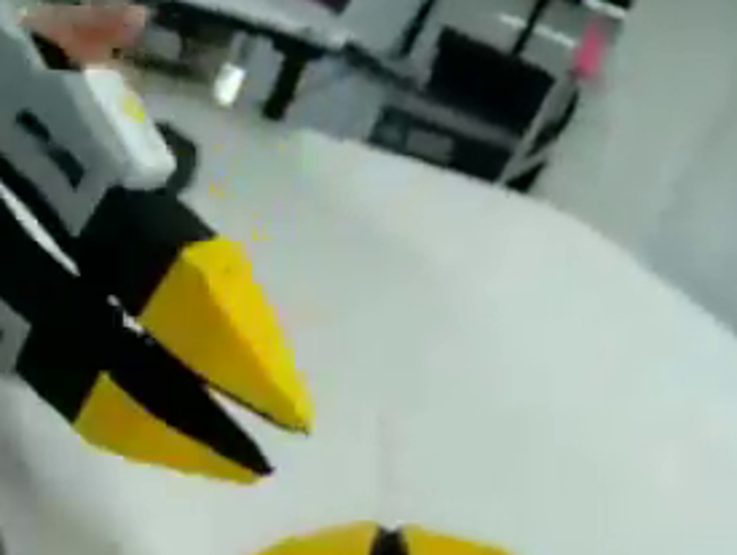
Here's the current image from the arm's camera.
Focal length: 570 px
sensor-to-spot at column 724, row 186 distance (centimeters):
178.7
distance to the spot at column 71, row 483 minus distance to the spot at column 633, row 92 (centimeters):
-187.6
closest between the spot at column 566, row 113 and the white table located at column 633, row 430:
white table located at column 633, row 430
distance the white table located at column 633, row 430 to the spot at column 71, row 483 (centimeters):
32.3
